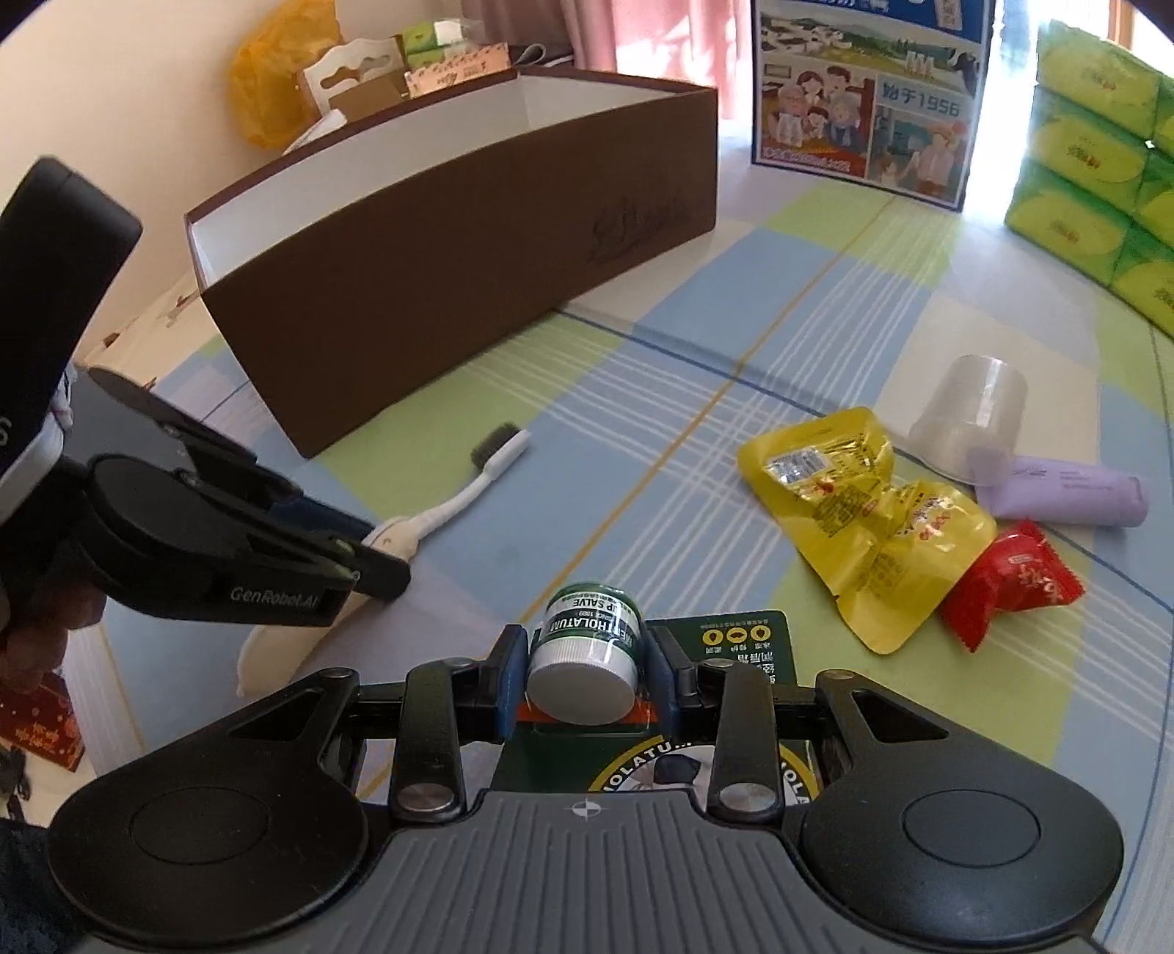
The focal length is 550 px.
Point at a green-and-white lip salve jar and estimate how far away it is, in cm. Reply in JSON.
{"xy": [587, 645], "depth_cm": 11.3}
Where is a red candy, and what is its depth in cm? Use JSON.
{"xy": [1013, 583], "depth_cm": 17.0}
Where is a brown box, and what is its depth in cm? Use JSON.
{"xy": [469, 249], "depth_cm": 26.4}
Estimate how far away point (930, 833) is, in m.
0.04
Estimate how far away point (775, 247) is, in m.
0.37
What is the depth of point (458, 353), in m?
0.30
